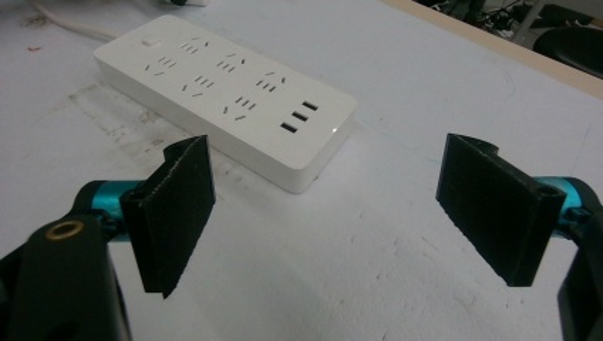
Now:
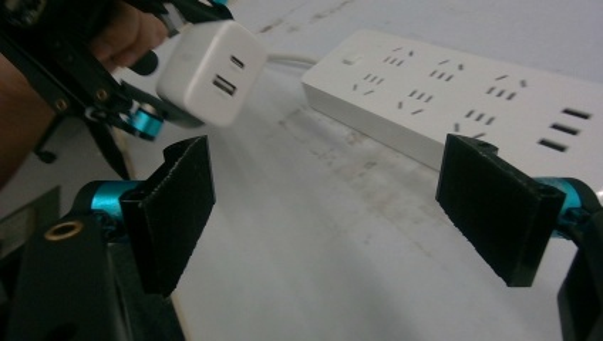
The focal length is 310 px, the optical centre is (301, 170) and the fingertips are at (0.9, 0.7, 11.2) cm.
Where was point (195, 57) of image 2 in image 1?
out of view
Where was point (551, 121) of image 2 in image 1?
[293, 110]
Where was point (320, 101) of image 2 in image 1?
[115, 78]
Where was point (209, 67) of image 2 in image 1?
out of view
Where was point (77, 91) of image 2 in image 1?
out of view
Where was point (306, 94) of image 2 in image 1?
[101, 69]
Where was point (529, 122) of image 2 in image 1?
[278, 110]
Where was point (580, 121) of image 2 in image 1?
[311, 111]
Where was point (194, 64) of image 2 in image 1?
out of view
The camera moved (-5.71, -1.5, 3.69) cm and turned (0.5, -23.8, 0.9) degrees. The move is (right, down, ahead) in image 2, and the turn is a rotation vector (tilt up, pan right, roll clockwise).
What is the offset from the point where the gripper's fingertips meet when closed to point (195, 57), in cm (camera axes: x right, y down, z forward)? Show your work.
In image 1: out of view, so can't triangulate
Estimated depth ≈ 14.8 cm
Right of the camera = (x - centre x) * depth / focal length = (195 - 301) * 14.8 / 310 = -5.1 cm
Down from the camera = (y - centre y) * depth / focal length = (57 - 170) * 14.8 / 310 = -5.4 cm
From the fingertips = (right, down, depth) - fingertips = (-5.1, -5.4, 14.8) - (0.9, 0.7, 11.2) = (-6.0, -6.1, 3.6) cm
Between the fingers? no
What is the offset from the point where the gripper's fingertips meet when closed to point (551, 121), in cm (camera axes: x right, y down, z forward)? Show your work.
In image 1: (293, 110)
Lens distortion: small
With the camera's turn undone = (293, 110) rotated by (-0.5, 23.8, -0.9) degrees = (427, 107)
Disparity in x = 427 - 551 = -124 px
Pixels from centre = 427 - 301 = 126 px
Depth = (focal length * move right - pixels from centre * move ahead) / disparity = (310 * (-5.71) - 126 * 3.69) / (-124) = (-1770.1 - 464.94) / (-124) = -2235.04 / (-124) = 18.0 cm
Right of the camera ≈ 14.7 cm
Down from the camera ≈ -2.9 cm
From the fingertips = (right, down, depth) - fingertips = (14.7, -2.9, 18.0) - (0.9, 0.7, 11.2) = (13.8, -3.6, 6.8) cm
Between the fingers? no
